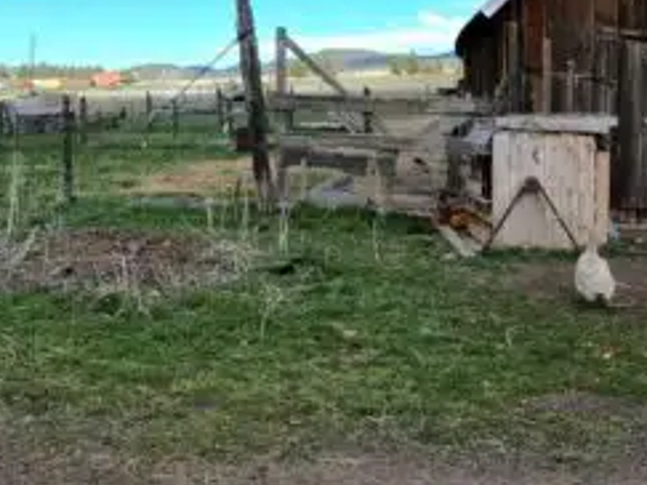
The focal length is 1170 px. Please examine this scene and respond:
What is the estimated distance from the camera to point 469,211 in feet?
46.5

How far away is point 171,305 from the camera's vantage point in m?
10.2

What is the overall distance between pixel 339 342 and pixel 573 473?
10.1ft

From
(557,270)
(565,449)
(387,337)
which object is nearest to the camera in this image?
(565,449)

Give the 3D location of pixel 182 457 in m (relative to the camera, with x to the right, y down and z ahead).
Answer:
(-0.78, 1.18, 6.53)

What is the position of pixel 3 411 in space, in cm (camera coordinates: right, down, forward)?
(-198, 105, 742)

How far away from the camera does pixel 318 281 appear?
36.8 feet

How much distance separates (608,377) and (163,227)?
7.35 meters

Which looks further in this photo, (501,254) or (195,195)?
(195,195)

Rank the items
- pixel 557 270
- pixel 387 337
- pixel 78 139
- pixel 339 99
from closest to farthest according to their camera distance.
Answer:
1. pixel 387 337
2. pixel 557 270
3. pixel 339 99
4. pixel 78 139

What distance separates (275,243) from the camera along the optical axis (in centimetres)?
1300

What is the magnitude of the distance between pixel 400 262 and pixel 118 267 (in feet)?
9.82

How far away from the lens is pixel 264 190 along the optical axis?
49.9 ft

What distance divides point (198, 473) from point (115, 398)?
1.52 meters

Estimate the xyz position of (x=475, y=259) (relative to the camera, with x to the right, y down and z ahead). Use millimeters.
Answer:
(1656, 188, 12674)

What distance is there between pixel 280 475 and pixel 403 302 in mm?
4339

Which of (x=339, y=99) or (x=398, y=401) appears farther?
(x=339, y=99)

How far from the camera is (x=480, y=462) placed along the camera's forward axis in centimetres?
642

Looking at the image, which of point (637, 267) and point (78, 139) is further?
point (78, 139)

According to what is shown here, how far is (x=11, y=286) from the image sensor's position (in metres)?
11.0

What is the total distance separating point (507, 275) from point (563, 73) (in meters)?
4.50

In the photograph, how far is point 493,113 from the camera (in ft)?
49.6

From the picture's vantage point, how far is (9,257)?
11748 mm
